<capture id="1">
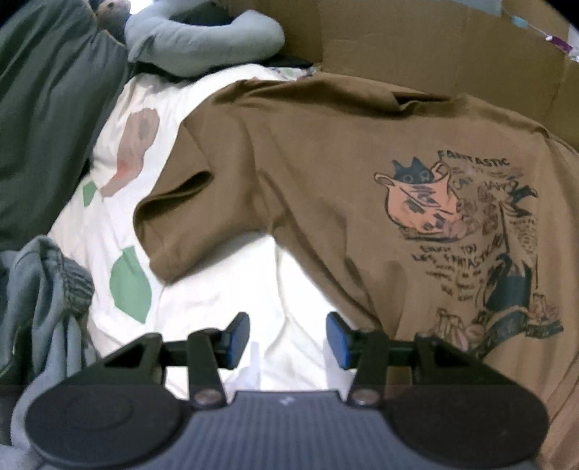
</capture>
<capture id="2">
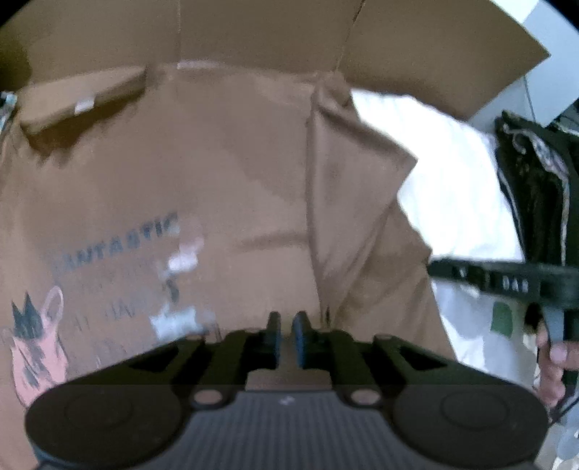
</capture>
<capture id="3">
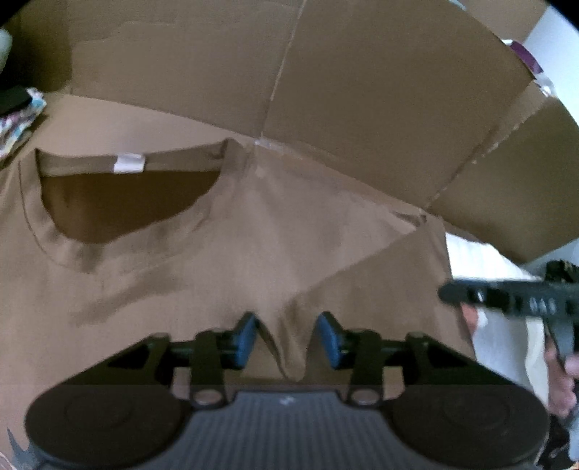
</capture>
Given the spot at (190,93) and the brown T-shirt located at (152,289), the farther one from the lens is the spot at (190,93).
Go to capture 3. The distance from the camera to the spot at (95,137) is 19.9 centimeters.
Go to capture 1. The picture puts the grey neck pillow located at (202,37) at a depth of 27.5 centimeters.
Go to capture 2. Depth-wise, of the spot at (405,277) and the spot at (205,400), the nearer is the spot at (205,400).
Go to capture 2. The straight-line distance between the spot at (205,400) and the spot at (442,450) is 5.2 centimeters.
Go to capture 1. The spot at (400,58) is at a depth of 41.3 centimeters.
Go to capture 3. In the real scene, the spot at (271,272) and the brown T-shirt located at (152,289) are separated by 8.0 centimeters, point to point.
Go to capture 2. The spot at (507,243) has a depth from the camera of 23.3 centimeters.
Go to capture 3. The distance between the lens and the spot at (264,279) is 17.3 centimeters.
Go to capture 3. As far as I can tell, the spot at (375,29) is 14.9 centimeters from the camera.
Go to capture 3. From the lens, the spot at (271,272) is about 17.7 centimeters away.
